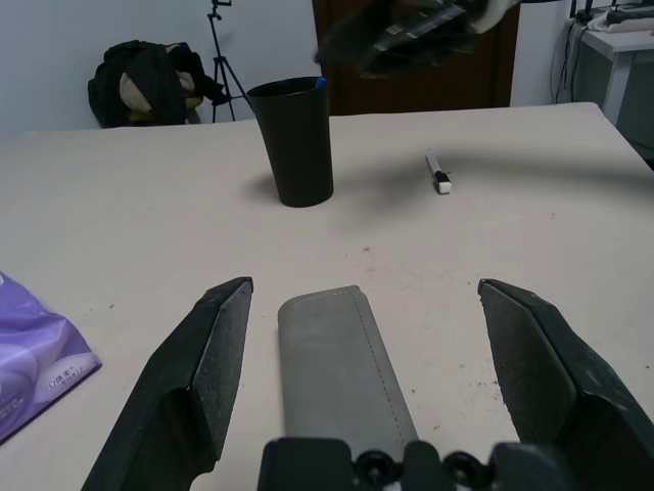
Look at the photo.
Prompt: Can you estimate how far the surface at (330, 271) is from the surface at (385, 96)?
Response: 202.4 cm

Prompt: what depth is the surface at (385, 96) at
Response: 213.8 cm

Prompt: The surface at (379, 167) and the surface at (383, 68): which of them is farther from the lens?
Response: the surface at (379, 167)

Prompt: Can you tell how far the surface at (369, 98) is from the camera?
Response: 218.3 cm

